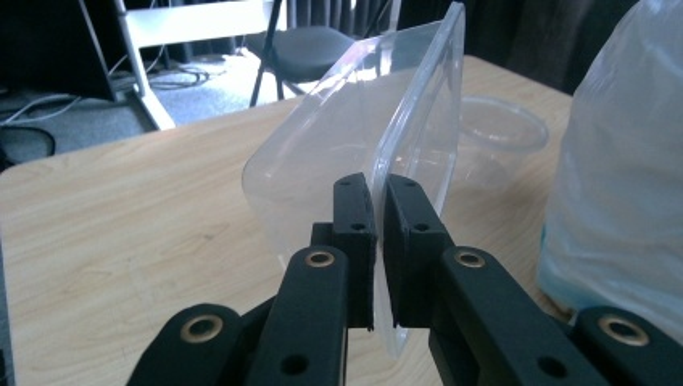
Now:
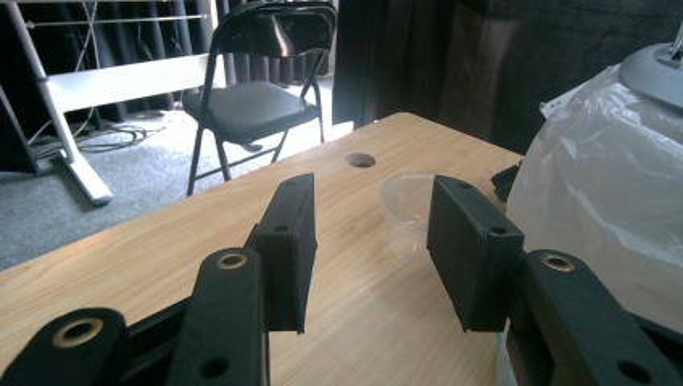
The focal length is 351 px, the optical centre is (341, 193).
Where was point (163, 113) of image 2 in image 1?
[225, 58]
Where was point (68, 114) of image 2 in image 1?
[142, 51]
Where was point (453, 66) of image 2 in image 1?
[526, 23]
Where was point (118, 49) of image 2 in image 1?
out of view
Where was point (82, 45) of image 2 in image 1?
out of view
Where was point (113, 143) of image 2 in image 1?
[179, 83]
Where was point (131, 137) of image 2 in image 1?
[195, 78]
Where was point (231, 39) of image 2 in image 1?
out of view
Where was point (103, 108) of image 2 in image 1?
[172, 48]
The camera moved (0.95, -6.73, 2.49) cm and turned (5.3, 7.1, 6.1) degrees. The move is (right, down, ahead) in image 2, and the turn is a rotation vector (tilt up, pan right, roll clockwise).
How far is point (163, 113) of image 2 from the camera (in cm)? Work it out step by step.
Match in image 1: (225, 58)
Lens distortion: small
With the camera's turn undone = (225, 58) rotated by (-5.3, -7.1, -6.1) degrees = (166, 104)
Shift in y = 104 - 113 = -9 px, too small to triangulate
Depth by eye ≈ 207.5 cm
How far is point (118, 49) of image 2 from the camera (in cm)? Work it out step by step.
Match in image 1: out of view, so can't triangulate
Depth by eye ≈ 165.3 cm
